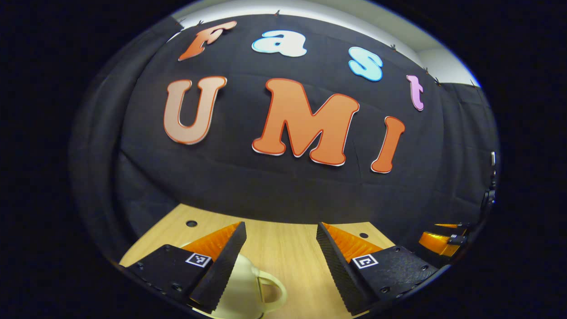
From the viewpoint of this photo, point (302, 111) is 20.6 inches away.
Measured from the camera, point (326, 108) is 20.7 inches away.
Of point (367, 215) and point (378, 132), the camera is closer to point (378, 132).
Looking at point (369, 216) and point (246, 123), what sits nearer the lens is point (246, 123).
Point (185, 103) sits 19.3 inches from the camera.
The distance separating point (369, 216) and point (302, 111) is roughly 30.8 inches.
